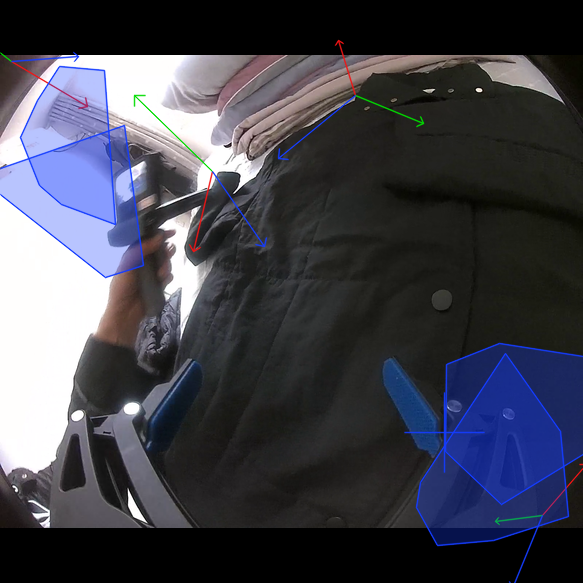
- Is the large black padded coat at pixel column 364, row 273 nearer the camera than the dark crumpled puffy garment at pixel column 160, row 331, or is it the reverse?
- the large black padded coat
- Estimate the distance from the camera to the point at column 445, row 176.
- about 159 millimeters
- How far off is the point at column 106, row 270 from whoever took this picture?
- about 957 millimeters
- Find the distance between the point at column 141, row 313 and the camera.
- about 258 millimeters
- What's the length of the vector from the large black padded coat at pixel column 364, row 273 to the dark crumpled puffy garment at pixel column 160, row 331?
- about 465 millimeters
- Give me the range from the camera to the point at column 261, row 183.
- about 412 millimeters
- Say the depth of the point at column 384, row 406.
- about 128 millimeters
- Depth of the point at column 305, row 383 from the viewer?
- about 183 millimeters
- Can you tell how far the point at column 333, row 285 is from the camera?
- about 209 millimeters
